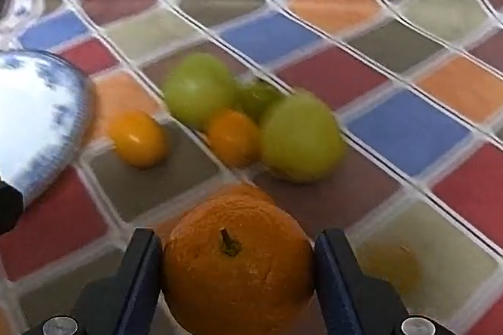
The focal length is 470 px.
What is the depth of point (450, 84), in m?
0.34
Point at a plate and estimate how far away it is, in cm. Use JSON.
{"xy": [19, 108], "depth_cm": 33.9}
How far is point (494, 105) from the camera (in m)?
0.31
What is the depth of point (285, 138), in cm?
25.2
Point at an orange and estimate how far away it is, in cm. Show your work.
Position in the image: (140, 142)
Endpoints: (116, 117), (160, 161)
Size in the image = √((160 − 116)² + (161 − 117)²) = 62 px
True size ≈ 3.9 cm
Distance from the camera = focal length × true size / size in the image = 470 × 3.9 / 62 = 29.6 cm
